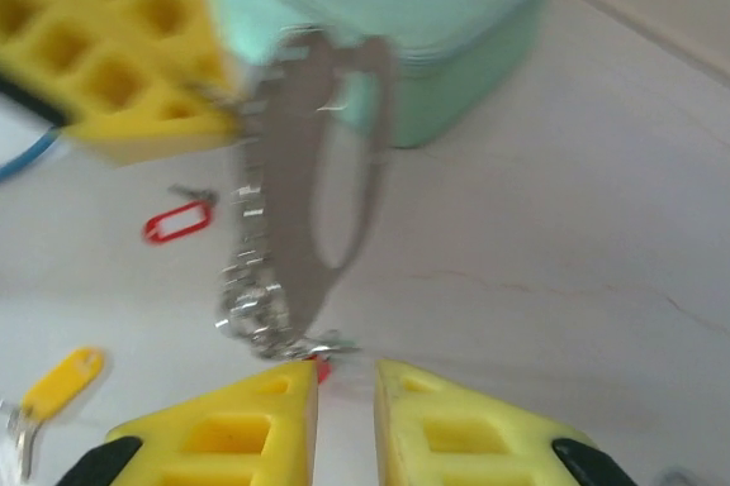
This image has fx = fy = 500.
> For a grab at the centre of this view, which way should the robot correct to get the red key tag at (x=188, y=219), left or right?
left
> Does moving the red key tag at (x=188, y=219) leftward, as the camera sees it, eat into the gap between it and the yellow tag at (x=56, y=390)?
yes
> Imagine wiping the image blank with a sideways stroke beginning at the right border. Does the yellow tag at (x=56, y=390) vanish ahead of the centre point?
no
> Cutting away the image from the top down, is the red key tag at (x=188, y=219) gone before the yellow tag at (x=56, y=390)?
yes
